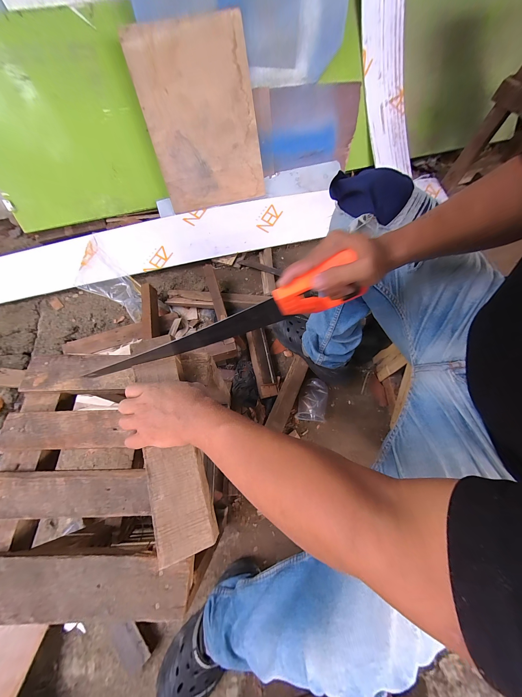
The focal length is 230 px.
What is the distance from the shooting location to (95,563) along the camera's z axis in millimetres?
286

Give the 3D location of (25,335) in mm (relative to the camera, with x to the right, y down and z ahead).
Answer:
(-882, -48, 852)

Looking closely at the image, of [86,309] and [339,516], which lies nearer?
[339,516]

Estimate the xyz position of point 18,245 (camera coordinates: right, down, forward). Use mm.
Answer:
(-1068, -453, 1002)

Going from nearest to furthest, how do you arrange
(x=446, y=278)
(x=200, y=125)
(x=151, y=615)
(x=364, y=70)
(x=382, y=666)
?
(x=382, y=666), (x=151, y=615), (x=446, y=278), (x=200, y=125), (x=364, y=70)

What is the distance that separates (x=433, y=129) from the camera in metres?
1.198

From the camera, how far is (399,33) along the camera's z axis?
105.9cm

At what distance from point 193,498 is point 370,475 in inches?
8.55

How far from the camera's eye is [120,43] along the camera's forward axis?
0.606 m

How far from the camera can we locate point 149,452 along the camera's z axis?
0.300 metres

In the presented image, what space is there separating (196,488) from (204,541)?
0.181 ft

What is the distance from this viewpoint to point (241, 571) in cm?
53.5

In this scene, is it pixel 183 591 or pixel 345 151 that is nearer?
pixel 183 591

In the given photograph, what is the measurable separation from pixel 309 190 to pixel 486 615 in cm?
126.7

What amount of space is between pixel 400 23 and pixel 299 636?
2.088 meters

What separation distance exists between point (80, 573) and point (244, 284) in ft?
2.789

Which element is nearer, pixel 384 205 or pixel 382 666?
pixel 382 666

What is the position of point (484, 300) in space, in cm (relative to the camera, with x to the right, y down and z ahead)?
(34.5, -7.4, 35.1)

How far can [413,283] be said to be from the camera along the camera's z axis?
391mm

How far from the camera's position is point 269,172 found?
3.307 feet

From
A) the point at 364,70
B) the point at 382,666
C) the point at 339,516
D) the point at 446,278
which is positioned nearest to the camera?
the point at 339,516

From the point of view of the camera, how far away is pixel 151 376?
34.1cm

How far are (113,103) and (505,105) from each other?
1431mm
